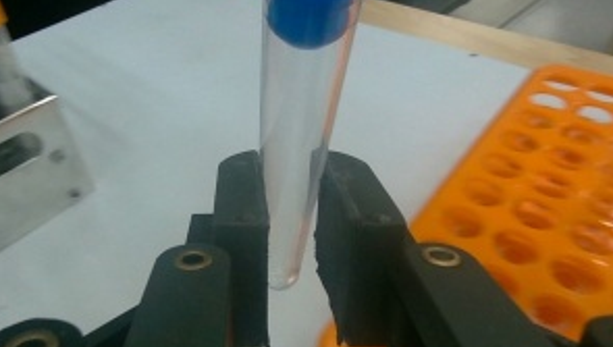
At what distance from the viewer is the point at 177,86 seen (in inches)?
15.12

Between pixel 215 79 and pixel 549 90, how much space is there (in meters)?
0.248

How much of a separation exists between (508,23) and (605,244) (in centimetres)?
207.6

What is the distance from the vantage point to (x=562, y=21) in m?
2.027

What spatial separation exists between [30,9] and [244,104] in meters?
0.532

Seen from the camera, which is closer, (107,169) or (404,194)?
(404,194)

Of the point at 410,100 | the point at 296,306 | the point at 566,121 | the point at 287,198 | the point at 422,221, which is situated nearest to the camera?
the point at 287,198

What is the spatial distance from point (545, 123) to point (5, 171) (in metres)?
0.298

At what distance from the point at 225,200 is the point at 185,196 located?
211 millimetres

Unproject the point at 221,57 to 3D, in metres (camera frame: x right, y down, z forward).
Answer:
(-0.080, -0.108, 0.421)

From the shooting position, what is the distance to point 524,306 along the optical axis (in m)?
0.171

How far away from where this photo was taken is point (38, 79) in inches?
15.77

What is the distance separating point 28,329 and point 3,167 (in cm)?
22.7

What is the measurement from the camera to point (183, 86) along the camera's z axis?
384mm

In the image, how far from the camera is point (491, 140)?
0.241 metres

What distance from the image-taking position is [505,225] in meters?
0.199

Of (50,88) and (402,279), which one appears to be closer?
(402,279)

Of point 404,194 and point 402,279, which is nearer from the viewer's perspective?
point 402,279

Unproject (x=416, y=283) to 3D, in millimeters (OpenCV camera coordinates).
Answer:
(17, 17, 70)

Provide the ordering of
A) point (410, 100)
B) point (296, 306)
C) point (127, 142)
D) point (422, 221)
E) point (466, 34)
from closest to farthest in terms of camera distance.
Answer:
point (422, 221) < point (296, 306) < point (127, 142) < point (410, 100) < point (466, 34)

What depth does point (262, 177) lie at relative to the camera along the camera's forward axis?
9.0 cm

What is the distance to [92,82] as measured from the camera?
39.4cm

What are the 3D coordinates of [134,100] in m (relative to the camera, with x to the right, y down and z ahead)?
(-0.145, -0.061, 0.369)
